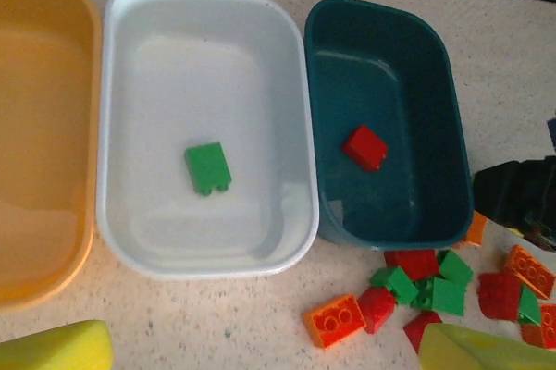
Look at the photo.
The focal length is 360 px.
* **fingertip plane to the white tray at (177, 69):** 12 inches
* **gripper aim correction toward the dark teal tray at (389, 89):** 6 inches to the right and 0 inches up
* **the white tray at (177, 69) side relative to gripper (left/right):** left
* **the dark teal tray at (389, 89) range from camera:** 16 inches
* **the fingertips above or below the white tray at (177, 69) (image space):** below
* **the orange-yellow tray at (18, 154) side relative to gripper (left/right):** left
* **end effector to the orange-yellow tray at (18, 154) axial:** 8 inches
